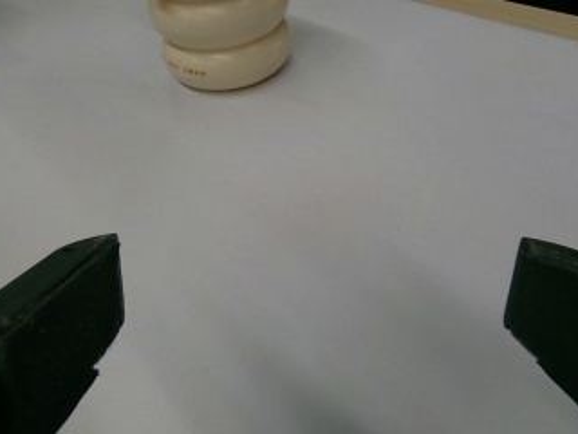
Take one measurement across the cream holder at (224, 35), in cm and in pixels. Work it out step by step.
True span: about 9.2 cm
Opposite edges: (165, 45), (289, 45)
Span in the image = 289 - 165 = 124 px
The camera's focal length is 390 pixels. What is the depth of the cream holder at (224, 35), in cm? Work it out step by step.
Depth = focal length * true span / span in the image = 390 * 9.2 / 124 = 28.9 cm
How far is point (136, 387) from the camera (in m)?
0.162
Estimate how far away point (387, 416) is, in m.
0.145
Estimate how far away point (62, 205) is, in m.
0.239
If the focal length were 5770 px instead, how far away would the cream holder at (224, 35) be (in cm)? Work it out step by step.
Depth = focal length * true span / span in the image = 5770 * 9.2 / 124 = 428.1 cm
